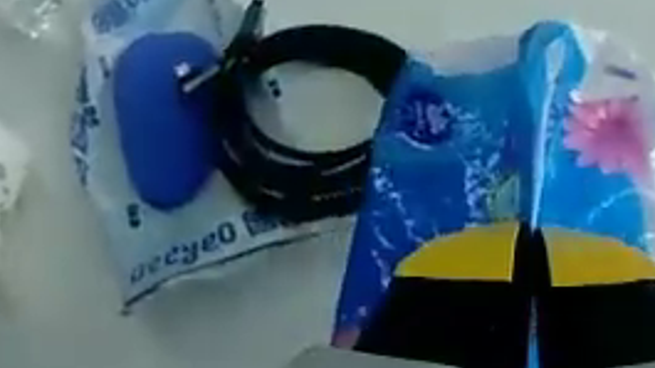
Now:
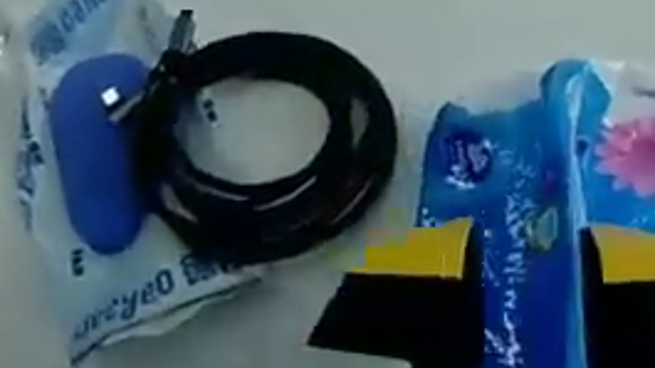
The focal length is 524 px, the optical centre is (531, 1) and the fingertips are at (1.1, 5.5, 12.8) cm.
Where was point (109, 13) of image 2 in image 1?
out of view
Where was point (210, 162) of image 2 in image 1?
[276, 132]
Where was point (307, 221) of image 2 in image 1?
[361, 186]
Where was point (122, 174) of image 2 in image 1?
[186, 138]
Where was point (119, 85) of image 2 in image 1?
[191, 60]
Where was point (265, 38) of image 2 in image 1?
[329, 30]
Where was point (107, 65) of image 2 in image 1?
[173, 41]
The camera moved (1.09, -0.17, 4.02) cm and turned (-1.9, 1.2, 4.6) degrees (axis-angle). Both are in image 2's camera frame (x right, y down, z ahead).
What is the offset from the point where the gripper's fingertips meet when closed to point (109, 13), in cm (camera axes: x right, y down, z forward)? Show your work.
Match in image 1: out of view, so can't triangulate
Estimated depth ≈ 21.8 cm
Right of the camera ≈ -23.1 cm
Down from the camera ≈ 0.7 cm
Offset = (right, down, depth) - fingertips = (-23.1, 0.7, 21.8) - (1.1, 5.5, 12.8) = (-24.2, -4.8, 9.0) cm
Between the fingers? no
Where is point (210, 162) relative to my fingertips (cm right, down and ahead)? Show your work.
Match in image 1: (276, 132)
Lens distortion: too large to triangulate
Estimated depth ≈ 17.2 cm
Right of the camera ≈ -12.7 cm
Down from the camera ≈ 6.4 cm
Offset = (right, down, depth) - fingertips = (-12.7, 6.4, 17.2) - (1.1, 5.5, 12.8) = (-13.8, 0.9, 4.4) cm
Between the fingers? no
